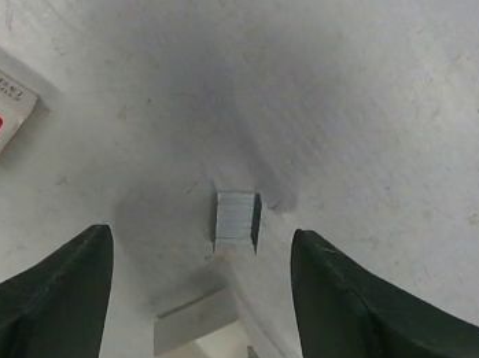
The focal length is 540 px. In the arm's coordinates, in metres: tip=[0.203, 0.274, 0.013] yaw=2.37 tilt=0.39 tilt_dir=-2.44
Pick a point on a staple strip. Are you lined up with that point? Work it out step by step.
Staple strip: at (238, 220)
Going straight down, the gripper lands at: (199, 219)
Offset right in the picture ≈ 0.011 m
Offset up in the picture ≈ 0.000 m
Picture right, in the arm's axes = (cos(yaw), sin(yaw)) = (cos(2.37), sin(2.37)) = (-0.717, 0.697)
Picture up, in the arm's axes = (-sin(yaw), cos(yaw)) = (-0.697, -0.717)
Move = offset right × picture right + offset up × picture up = 0.011 × (-0.717, 0.697) + 0.000 × (-0.697, -0.717) = (-0.008, 0.008) m
Goal = tip + move = (0.203, 0.274) + (-0.008, 0.008) = (0.195, 0.282) m
Length of the move = √((-0.008)² + 0.008²) = 0.011 m
Lined up (within 0.02 m)? 0.011 < 0.02, so yes
